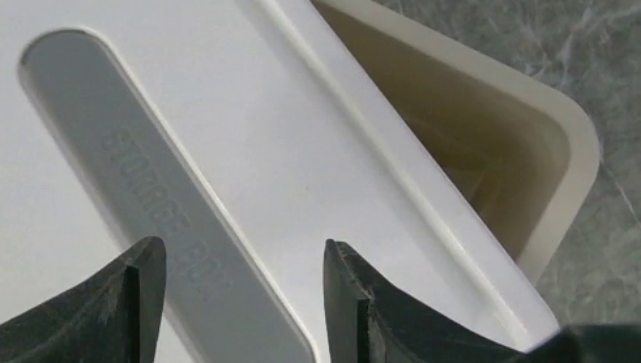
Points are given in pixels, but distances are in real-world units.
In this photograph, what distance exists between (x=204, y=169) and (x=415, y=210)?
0.08m

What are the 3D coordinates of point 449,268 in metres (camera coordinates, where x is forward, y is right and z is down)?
(0.201, 0.044, 0.030)

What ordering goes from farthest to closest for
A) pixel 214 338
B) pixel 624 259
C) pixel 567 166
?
pixel 624 259, pixel 567 166, pixel 214 338

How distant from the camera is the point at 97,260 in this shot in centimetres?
18.2

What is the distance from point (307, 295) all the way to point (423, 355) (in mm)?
127

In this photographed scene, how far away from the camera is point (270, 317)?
0.626ft

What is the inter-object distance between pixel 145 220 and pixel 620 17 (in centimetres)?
35.8

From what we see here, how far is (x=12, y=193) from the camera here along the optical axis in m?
0.18

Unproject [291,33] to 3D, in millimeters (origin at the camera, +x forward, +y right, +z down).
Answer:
(219, -12, -57)

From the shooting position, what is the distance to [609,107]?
39.6cm

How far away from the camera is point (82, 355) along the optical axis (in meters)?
0.08

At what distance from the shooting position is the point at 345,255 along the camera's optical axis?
0.13m

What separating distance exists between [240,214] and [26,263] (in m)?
0.07

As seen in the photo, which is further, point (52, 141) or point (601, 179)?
point (601, 179)

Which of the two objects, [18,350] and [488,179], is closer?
[18,350]

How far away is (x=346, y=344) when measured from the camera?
103 mm

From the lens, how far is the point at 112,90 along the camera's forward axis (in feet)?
0.66

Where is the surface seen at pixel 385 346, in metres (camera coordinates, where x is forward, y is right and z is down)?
(0.077, 0.009, 0.022)

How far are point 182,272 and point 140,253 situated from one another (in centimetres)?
6.1

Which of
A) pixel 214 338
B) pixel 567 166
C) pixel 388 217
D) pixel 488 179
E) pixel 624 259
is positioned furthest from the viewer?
pixel 624 259

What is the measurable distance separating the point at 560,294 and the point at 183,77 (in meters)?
0.30

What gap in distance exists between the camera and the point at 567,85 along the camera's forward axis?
1.310 ft

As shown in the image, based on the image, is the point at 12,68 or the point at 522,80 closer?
the point at 12,68
